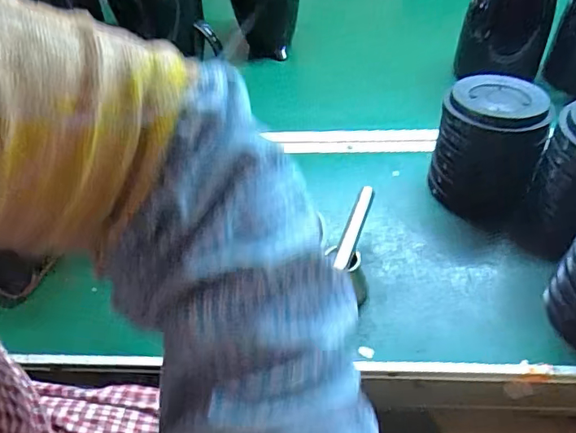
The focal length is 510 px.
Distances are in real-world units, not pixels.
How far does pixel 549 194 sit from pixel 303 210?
1.418 feet

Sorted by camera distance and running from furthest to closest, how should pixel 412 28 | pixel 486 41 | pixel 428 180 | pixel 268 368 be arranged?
pixel 412 28
pixel 486 41
pixel 428 180
pixel 268 368

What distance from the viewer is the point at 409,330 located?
53.7 cm

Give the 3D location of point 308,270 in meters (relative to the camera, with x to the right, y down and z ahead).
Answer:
(0.010, 0.026, 0.239)

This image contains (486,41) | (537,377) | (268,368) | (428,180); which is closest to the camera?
(268,368)

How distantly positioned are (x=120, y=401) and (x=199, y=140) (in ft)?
0.91

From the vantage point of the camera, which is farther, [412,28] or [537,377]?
[412,28]

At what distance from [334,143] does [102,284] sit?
0.37 m

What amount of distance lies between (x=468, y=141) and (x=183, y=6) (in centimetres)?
46.5

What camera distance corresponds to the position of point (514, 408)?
2.021ft

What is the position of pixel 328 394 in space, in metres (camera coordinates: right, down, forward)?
(0.018, 0.077, 0.221)

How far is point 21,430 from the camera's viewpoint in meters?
0.26

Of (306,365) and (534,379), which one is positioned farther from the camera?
(534,379)

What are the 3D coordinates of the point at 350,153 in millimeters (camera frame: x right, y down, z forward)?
(90, -91, 730)

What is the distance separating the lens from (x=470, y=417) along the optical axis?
2.065ft

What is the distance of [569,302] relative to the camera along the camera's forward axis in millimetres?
517

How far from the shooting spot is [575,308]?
51.0 centimetres

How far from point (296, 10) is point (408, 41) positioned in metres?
0.29

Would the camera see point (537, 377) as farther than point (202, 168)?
Yes

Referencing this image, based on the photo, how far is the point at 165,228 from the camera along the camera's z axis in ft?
0.75

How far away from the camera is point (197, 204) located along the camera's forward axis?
8.96 inches

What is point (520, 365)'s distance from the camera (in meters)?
0.50

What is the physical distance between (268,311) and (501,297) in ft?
1.36
